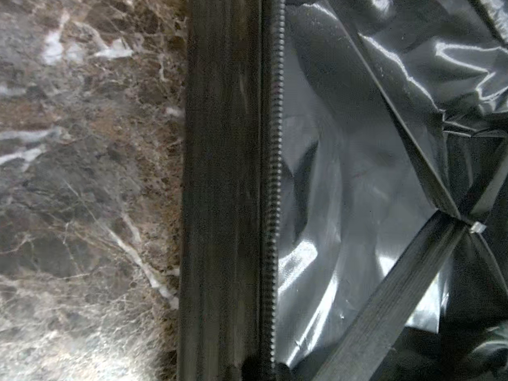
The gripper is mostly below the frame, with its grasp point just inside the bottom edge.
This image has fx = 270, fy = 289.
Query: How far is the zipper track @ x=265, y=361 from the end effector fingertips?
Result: I'd put it at 19 millimetres.
